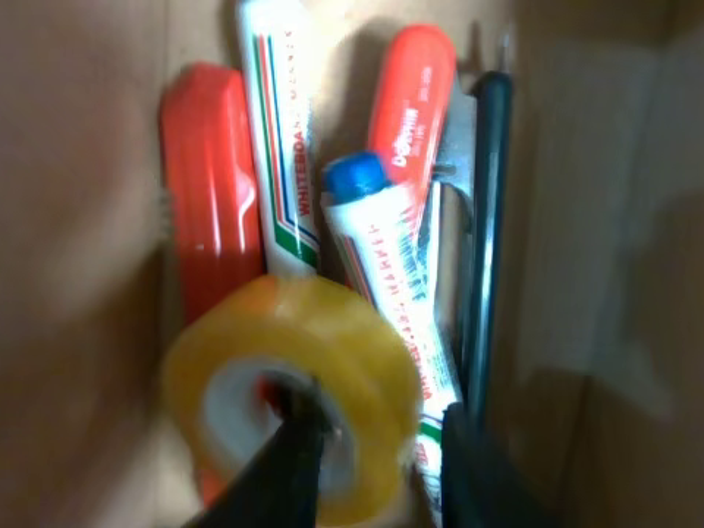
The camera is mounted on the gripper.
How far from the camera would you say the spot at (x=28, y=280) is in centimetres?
~9 cm.
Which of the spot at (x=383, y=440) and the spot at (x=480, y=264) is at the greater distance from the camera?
The spot at (x=480, y=264).
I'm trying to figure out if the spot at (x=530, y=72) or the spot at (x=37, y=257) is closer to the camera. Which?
The spot at (x=37, y=257).
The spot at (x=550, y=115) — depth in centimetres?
~12 cm.
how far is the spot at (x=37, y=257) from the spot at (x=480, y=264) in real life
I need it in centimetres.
~9 cm.
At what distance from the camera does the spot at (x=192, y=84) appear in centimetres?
~12 cm.
